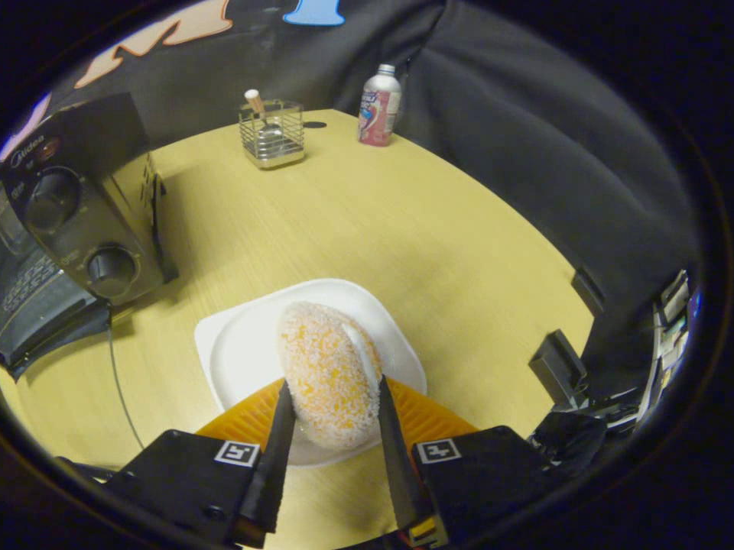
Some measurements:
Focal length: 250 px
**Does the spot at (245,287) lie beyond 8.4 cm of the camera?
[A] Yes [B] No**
A

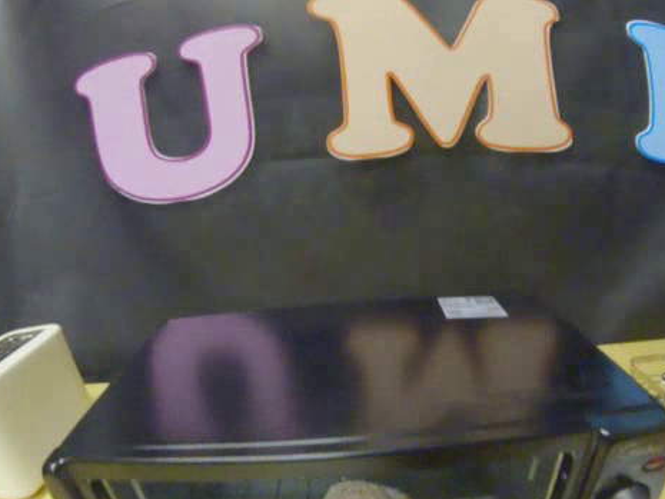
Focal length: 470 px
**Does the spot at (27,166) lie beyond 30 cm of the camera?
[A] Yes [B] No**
A

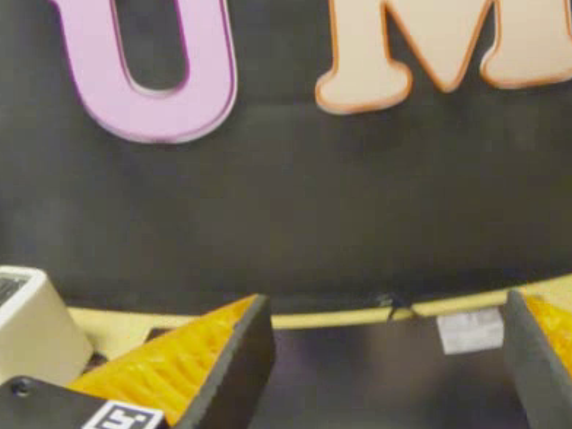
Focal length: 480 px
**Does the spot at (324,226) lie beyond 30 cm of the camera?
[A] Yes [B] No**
A

